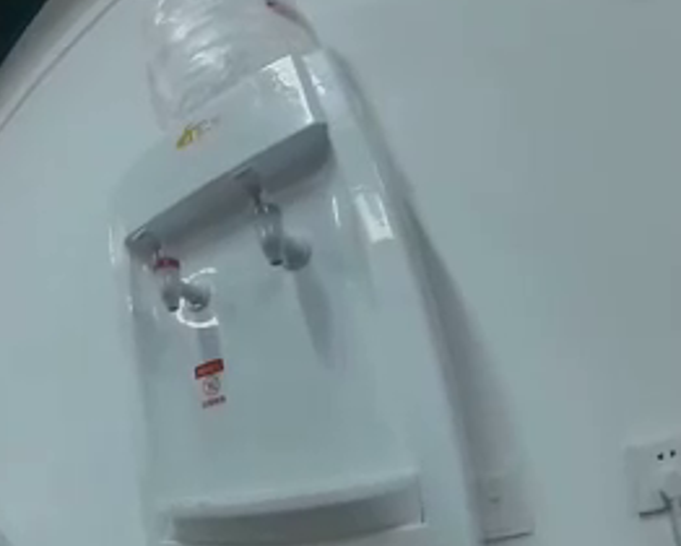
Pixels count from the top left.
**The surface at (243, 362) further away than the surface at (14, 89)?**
no

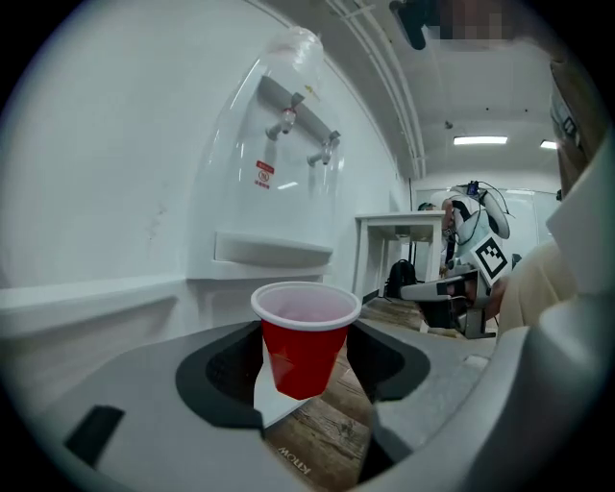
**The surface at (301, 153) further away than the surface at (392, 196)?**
no

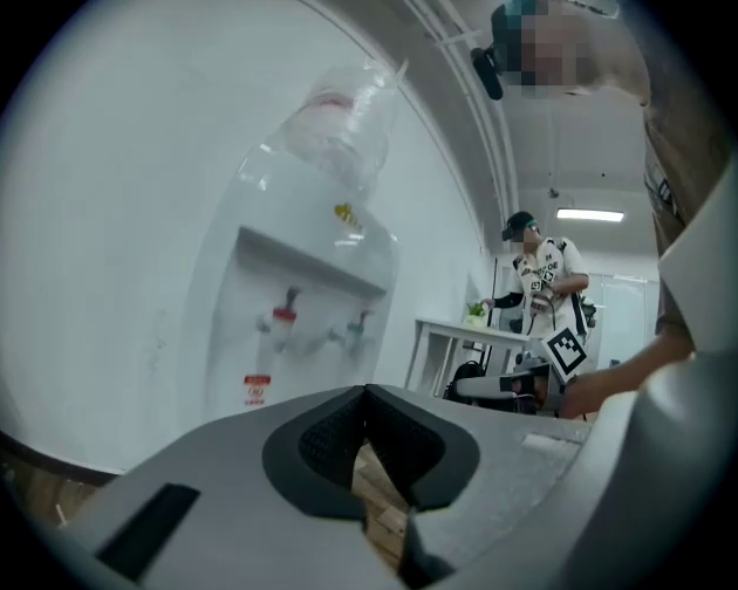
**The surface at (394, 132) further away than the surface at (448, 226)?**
no

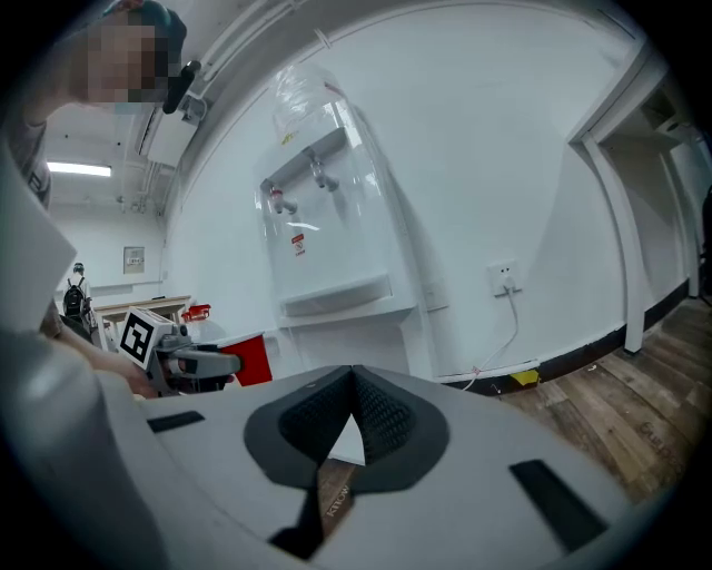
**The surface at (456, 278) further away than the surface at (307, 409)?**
yes

